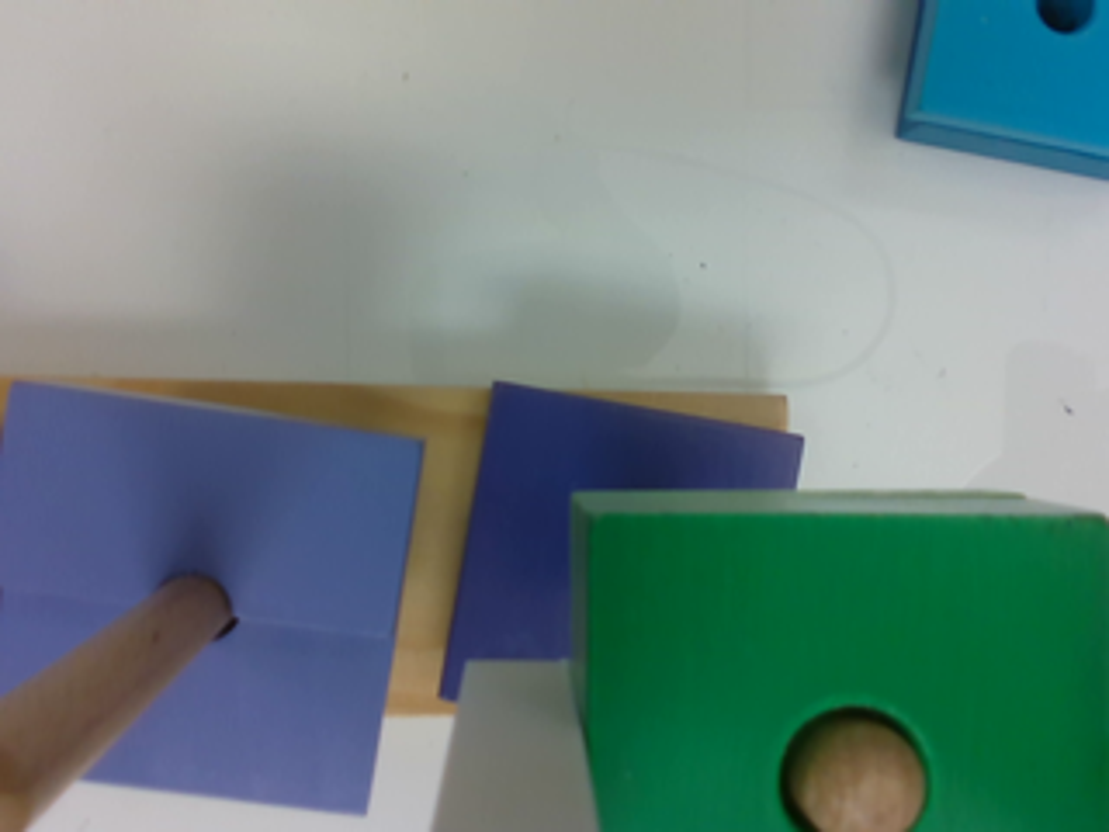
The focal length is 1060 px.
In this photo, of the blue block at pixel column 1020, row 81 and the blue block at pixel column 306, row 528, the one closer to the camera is the blue block at pixel column 306, row 528.
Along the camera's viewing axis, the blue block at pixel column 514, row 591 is 10.0 in out.
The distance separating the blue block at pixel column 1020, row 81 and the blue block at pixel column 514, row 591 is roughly 7.2 in.
